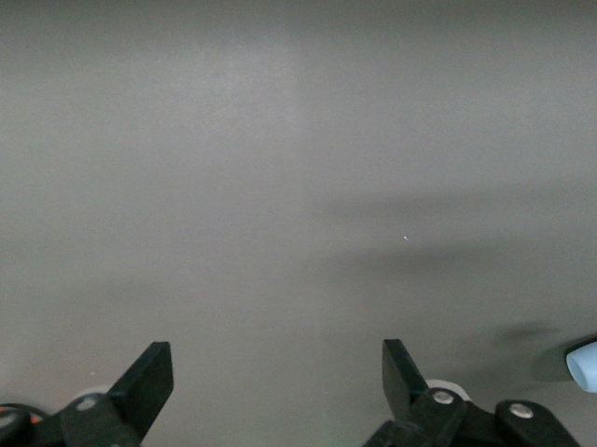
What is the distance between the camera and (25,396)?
0.61 m

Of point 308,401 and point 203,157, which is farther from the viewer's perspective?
point 308,401

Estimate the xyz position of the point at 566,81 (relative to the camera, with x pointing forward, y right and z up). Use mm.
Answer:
(445, 329, 182)

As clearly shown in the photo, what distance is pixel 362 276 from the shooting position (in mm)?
523

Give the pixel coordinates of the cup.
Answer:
(584, 365)

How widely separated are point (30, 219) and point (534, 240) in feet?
2.37

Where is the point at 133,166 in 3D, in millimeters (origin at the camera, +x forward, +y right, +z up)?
(497, -231, 85)

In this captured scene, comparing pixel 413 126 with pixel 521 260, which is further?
pixel 521 260

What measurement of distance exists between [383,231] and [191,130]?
0.968 feet

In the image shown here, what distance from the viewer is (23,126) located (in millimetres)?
489

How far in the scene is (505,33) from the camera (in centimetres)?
43.5

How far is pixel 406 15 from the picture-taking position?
43.5cm

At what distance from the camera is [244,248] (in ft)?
1.71

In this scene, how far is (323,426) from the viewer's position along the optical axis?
1.951 feet

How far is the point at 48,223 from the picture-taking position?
1.719 feet

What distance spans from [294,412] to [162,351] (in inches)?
20.33

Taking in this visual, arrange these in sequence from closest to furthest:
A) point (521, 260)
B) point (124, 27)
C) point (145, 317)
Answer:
1. point (124, 27)
2. point (521, 260)
3. point (145, 317)

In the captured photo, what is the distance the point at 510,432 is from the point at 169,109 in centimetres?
49.3
